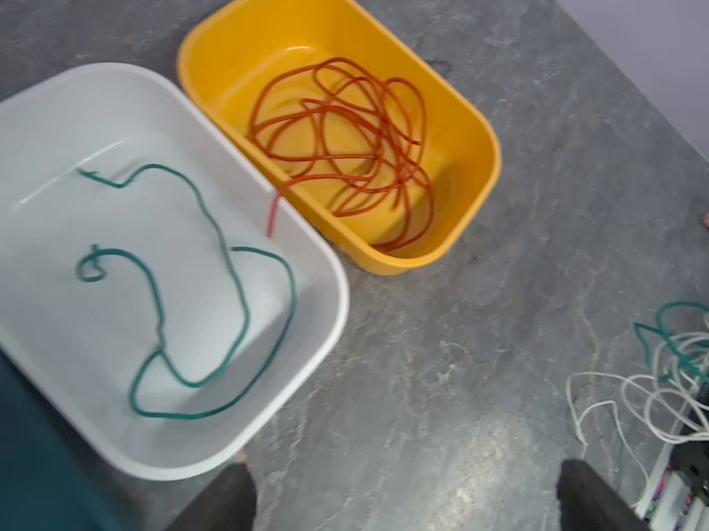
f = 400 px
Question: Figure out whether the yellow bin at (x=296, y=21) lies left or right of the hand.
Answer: left

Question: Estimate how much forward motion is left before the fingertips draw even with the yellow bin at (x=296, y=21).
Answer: approximately 35 centimeters

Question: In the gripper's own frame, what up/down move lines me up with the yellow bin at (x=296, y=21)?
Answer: up: 11 centimeters

